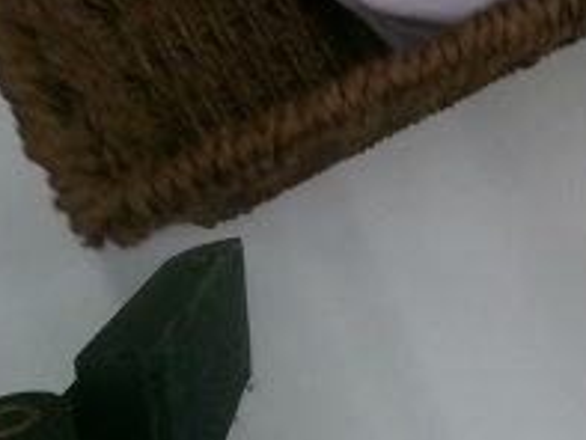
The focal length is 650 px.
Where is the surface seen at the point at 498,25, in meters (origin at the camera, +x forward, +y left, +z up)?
(0.157, -0.051, 0.049)

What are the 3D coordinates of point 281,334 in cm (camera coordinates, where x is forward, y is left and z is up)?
(23.4, 0.3, -4.1)

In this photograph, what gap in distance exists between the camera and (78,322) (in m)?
0.24

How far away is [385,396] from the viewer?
23.2 centimetres

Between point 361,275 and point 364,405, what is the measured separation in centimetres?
4.8

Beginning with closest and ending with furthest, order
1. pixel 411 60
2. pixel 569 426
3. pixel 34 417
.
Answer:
pixel 34 417, pixel 411 60, pixel 569 426

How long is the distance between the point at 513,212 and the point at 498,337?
47 millimetres

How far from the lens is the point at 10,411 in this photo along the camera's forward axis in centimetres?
6.8

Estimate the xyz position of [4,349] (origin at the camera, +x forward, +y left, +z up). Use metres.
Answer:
(0.240, 0.098, -0.045)

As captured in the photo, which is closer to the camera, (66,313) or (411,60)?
(411,60)

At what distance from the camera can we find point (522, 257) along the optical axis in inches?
9.02

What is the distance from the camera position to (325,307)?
23.3cm

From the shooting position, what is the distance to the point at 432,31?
0.626 ft

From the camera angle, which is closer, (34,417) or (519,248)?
(34,417)

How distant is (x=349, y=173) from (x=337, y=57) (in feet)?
0.13

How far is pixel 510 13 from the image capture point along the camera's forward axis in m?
0.16

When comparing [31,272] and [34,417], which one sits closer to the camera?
[34,417]

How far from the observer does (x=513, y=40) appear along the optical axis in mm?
158

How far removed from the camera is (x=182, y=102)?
9.11 inches

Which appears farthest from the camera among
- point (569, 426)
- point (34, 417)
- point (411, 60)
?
point (569, 426)

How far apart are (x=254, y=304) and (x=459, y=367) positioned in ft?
0.26

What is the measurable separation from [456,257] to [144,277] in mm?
111

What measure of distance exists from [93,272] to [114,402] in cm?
17.7
